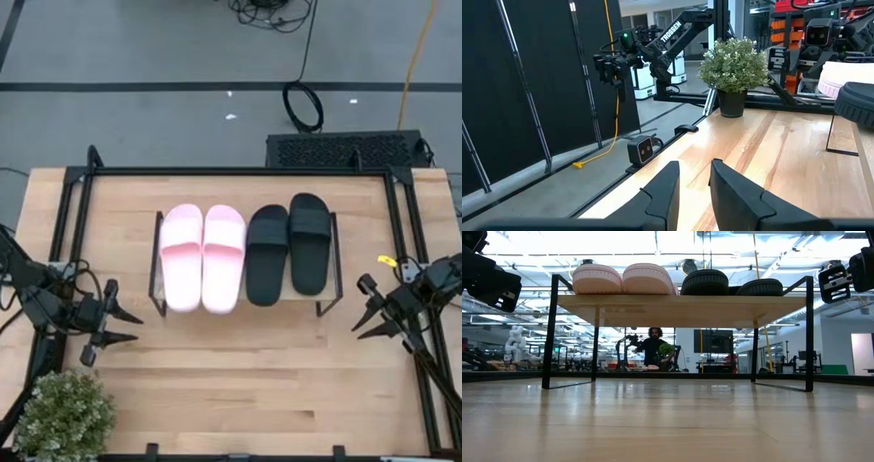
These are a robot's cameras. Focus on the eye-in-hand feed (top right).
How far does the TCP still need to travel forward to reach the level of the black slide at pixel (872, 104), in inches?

3.6 inches.

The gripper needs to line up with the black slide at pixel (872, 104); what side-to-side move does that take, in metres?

Right: 0.158 metres.

